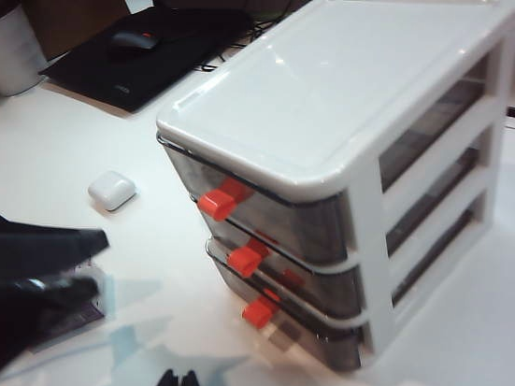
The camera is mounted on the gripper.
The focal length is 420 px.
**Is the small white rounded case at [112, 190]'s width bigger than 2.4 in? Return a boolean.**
false

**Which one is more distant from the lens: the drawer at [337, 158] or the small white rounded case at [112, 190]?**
the small white rounded case

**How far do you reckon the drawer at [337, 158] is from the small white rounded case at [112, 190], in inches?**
13.4 in

